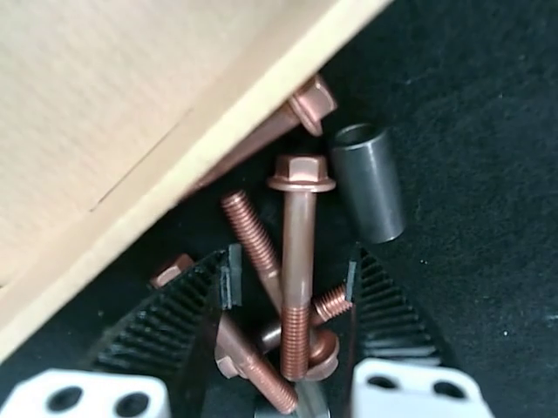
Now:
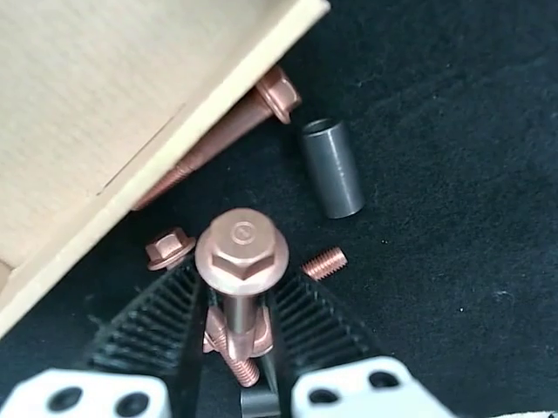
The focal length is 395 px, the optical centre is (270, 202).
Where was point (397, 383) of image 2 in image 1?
on the gripper
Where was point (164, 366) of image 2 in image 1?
on the gripper
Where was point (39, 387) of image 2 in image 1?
on the gripper
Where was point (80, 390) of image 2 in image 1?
on the gripper
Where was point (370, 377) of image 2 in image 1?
on the gripper
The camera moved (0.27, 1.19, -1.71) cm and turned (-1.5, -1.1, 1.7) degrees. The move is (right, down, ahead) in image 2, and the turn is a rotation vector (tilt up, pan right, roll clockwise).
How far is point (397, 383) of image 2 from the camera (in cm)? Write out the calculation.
Match in image 1: it moves with the camera, so can't triangulate
Estimated depth ≈ 7.7 cm
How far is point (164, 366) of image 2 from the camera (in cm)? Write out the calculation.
Match in image 1: it moves with the camera, so can't triangulate
Estimated depth ≈ 8.3 cm
